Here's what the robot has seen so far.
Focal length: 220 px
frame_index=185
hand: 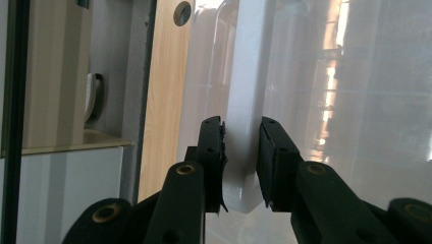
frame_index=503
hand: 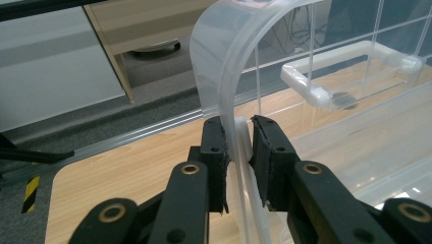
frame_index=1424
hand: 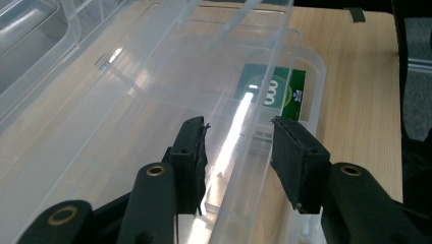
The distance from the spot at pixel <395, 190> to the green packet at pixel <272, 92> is 0.18 m.
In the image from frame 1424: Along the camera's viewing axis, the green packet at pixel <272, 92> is 0.25 m out.
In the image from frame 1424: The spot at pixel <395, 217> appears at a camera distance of 0.05 m.
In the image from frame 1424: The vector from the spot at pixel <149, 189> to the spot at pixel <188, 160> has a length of 0.02 m.
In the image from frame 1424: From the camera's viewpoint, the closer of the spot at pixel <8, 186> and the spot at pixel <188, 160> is the spot at pixel <188, 160>.
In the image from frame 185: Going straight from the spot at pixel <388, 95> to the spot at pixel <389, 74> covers 0.02 m.
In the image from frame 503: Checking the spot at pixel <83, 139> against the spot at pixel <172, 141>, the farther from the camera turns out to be the spot at pixel <83, 139>.
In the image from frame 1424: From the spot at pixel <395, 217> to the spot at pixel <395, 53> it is 0.40 m.
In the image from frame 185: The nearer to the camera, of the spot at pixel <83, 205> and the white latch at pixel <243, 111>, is the white latch at pixel <243, 111>.
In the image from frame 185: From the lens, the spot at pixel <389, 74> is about 0.24 m away.
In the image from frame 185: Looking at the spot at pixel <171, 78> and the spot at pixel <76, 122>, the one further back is the spot at pixel <76, 122>.
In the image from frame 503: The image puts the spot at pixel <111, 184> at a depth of 0.35 m.
